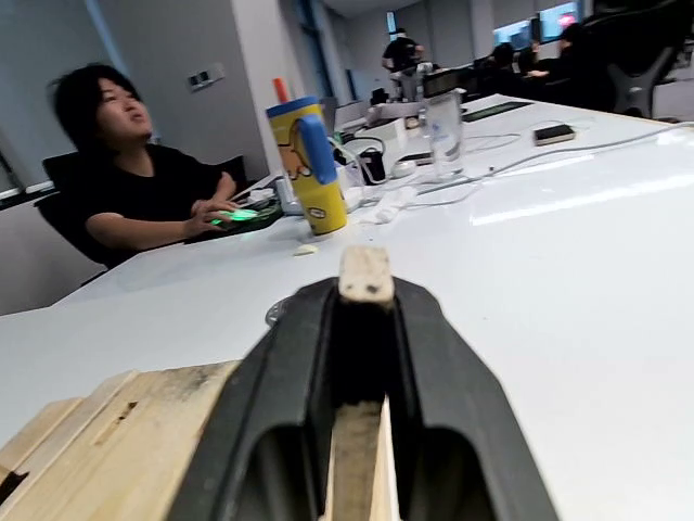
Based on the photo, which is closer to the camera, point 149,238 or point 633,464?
point 633,464

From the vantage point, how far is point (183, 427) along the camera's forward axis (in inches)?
7.74

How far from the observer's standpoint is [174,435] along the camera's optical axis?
192 millimetres

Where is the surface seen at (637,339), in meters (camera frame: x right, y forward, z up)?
(0.166, 0.191, -0.035)

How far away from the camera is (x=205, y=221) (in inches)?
30.12

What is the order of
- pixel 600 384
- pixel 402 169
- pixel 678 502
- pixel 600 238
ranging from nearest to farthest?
pixel 678 502 < pixel 600 384 < pixel 600 238 < pixel 402 169

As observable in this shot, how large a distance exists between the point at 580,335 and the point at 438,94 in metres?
0.481

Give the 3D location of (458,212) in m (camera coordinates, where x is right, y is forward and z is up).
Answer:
(0.140, 0.430, 0.086)

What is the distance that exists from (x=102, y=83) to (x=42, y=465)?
3.459 ft

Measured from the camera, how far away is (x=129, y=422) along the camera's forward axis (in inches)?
8.42

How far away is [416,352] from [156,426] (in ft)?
0.685

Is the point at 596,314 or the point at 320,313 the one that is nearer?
the point at 320,313

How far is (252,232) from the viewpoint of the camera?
2.145 feet

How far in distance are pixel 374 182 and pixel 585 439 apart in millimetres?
622

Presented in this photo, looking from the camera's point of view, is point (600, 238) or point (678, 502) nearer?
point (678, 502)

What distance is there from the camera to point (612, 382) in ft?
0.567

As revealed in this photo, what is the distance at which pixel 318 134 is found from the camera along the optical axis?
1.568ft

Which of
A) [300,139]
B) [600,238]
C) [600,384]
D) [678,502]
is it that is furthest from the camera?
[300,139]

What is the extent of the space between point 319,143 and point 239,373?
0.473 metres

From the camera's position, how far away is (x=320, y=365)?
0.201 ft

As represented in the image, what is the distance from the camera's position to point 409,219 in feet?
1.513

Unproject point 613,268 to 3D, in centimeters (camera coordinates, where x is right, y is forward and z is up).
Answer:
(19.8, 24.8, 0.7)
